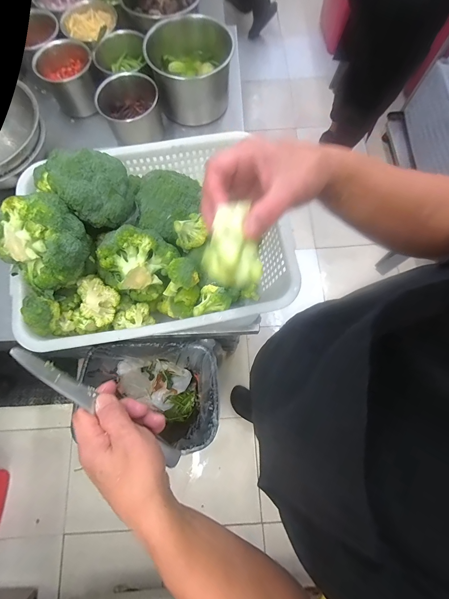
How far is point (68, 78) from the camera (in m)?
0.55
